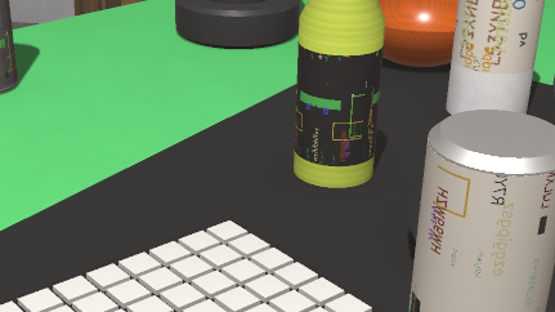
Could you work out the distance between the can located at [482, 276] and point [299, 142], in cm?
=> 28 cm
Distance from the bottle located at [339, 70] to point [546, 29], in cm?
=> 43 cm
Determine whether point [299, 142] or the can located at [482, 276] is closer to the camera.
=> The can located at [482, 276]
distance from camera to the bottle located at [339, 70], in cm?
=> 58 cm
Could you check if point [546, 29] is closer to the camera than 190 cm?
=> Yes
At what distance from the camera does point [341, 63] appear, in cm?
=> 58 cm
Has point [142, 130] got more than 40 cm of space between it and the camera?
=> Yes
